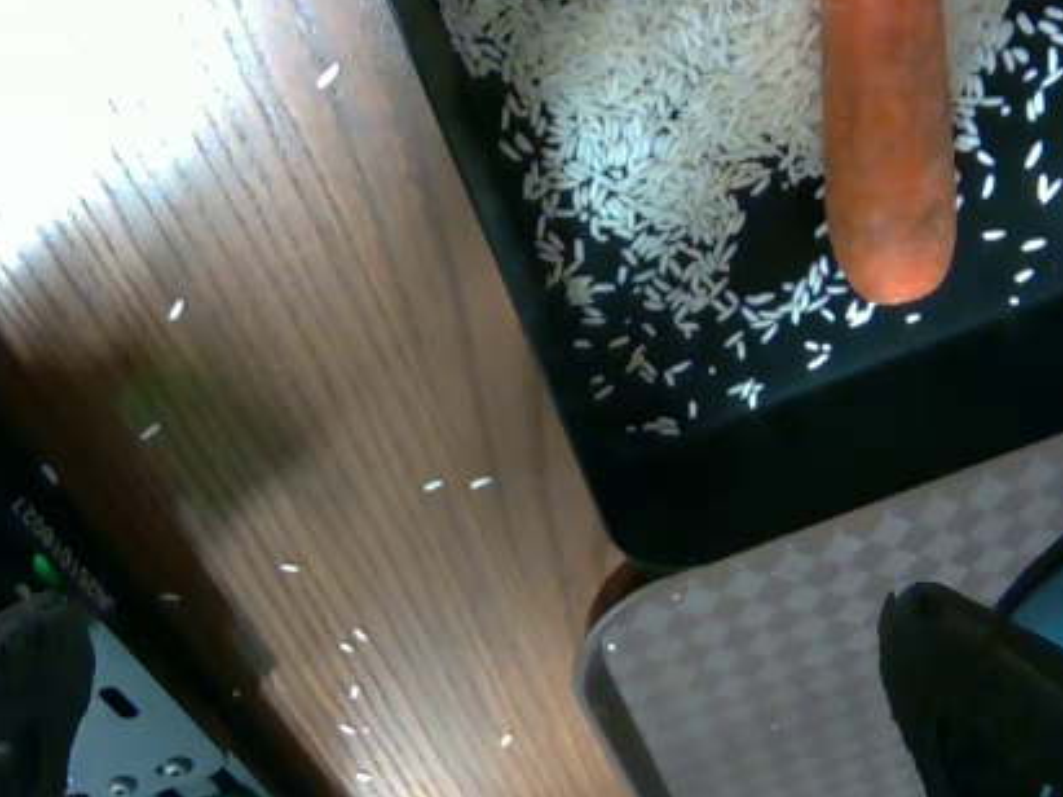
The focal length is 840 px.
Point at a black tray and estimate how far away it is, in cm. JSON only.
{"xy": [950, 389], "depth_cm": 24.2}
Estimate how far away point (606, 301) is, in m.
0.23
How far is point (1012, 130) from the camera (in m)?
0.22
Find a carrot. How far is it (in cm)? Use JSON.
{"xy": [891, 216], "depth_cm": 19.2}
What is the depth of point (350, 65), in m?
0.19
